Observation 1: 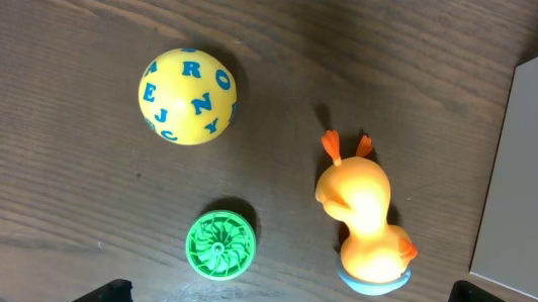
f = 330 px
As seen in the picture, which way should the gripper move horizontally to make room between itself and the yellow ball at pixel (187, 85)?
Right.

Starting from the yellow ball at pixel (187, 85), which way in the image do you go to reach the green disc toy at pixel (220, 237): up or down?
Down.

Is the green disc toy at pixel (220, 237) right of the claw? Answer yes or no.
No.

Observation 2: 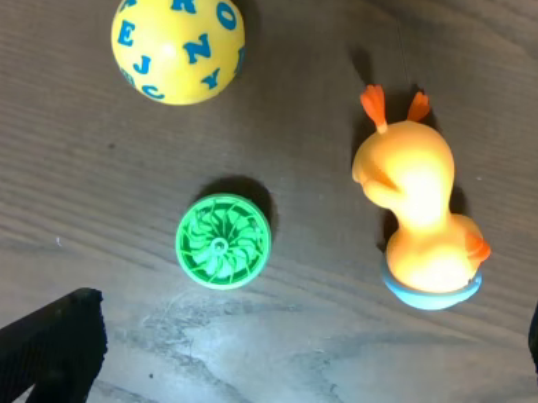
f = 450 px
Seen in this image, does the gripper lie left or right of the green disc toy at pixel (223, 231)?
Right.

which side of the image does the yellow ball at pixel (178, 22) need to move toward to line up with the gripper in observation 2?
Right.

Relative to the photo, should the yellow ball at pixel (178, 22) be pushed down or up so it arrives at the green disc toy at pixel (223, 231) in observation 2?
Down.

